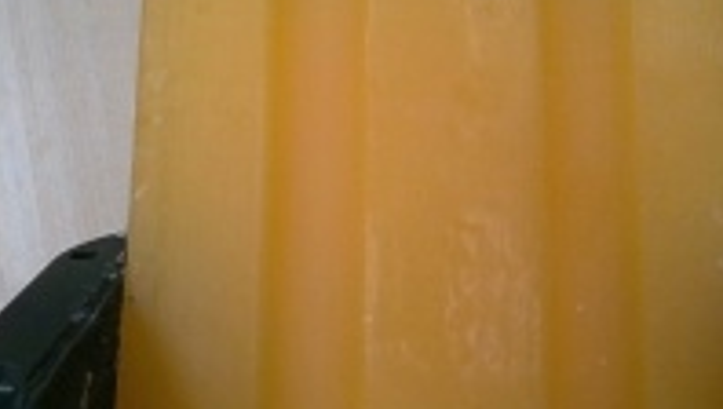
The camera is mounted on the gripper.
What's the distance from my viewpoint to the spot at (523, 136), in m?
Around 0.082 metres.
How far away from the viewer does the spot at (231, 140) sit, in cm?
Around 8.2 centimetres.
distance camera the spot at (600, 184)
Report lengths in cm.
Around 8.2 centimetres.
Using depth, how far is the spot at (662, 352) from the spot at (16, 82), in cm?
Around 19.1 centimetres.
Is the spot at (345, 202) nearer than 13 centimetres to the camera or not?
Yes.
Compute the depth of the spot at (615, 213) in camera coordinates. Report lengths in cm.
Around 8.1 centimetres.
